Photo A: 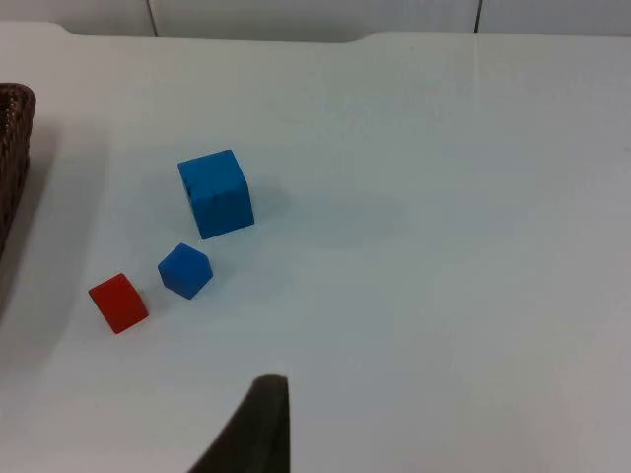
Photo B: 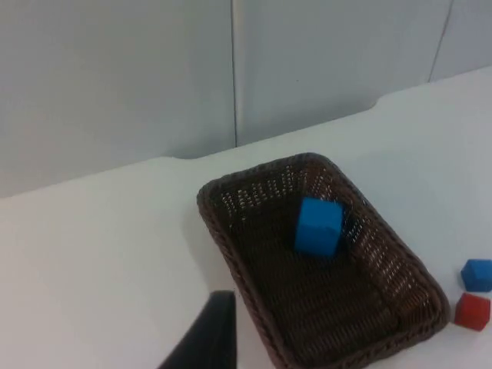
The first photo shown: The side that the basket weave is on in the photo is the left.
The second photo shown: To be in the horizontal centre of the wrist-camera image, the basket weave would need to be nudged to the left.
